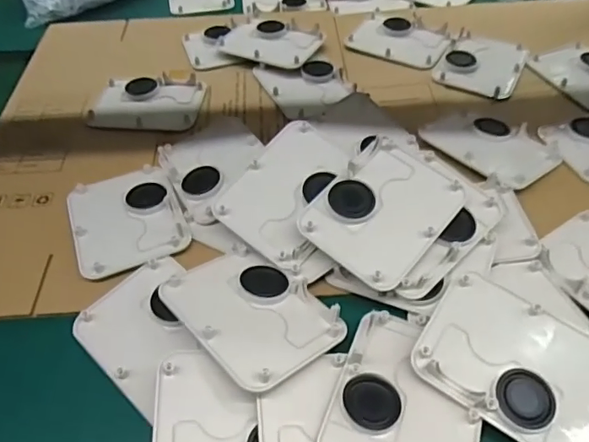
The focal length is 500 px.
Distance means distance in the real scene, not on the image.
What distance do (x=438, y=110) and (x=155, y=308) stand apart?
39.2cm

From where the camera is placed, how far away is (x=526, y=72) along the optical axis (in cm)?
62.6

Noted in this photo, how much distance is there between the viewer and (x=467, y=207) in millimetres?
425

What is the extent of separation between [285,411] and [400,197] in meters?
0.19

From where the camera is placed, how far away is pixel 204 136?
54.6cm

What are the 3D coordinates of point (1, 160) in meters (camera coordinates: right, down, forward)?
(-0.315, -0.065, 0.542)

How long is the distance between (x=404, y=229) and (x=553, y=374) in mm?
147

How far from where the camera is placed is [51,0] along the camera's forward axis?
2.429 feet

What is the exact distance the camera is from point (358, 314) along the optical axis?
15.75 inches

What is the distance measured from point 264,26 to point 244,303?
439 millimetres

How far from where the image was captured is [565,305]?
40.2 centimetres

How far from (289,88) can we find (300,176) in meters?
0.20

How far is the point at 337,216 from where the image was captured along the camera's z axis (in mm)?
415

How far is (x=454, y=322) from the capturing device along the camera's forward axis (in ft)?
1.21

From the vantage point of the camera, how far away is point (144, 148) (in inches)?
22.04

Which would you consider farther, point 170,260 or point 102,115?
point 102,115

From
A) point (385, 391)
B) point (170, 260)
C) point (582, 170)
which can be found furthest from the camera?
point (582, 170)

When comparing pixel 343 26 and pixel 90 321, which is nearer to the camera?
pixel 90 321

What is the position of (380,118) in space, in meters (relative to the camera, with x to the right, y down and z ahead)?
(0.092, -0.110, 0.539)

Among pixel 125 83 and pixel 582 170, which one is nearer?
pixel 582 170

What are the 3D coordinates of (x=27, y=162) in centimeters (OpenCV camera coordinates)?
(-28.8, -6.3, 54.5)

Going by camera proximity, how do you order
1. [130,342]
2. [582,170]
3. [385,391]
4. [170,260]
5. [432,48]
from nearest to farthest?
[385,391] → [130,342] → [170,260] → [582,170] → [432,48]

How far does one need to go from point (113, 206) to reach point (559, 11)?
0.66 metres
